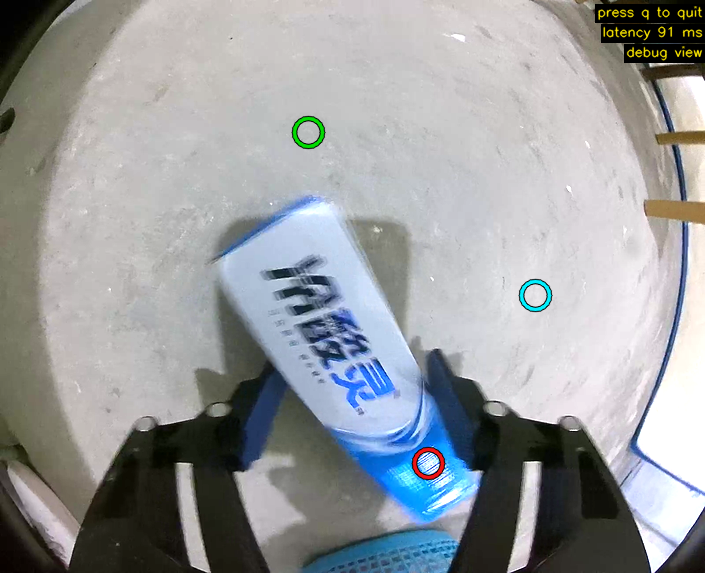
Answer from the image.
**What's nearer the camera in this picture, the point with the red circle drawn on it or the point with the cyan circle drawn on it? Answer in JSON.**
{"estimate": "point with the red circle drawn on it"}

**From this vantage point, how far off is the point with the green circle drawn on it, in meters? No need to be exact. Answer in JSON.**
{"estimate_m": 0.10}

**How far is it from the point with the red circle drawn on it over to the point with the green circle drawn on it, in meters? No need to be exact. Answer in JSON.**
{"estimate_m": 0.16}

